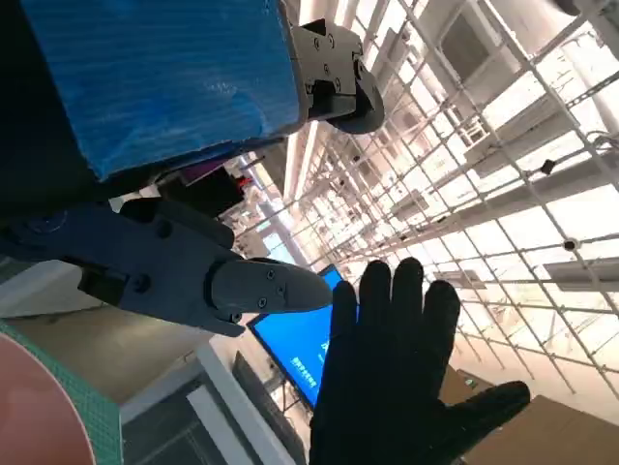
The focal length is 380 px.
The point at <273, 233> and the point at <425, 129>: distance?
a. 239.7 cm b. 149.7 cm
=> a. 239.7 cm
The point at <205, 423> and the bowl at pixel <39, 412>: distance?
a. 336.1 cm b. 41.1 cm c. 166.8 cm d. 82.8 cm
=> d. 82.8 cm
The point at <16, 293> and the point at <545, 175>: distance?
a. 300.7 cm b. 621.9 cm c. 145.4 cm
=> a. 300.7 cm
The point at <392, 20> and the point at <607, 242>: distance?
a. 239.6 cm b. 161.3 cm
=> a. 239.6 cm
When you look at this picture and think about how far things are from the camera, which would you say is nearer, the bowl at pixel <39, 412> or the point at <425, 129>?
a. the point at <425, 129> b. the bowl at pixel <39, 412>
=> b. the bowl at pixel <39, 412>
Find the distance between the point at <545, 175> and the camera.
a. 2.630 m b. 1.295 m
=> a. 2.630 m
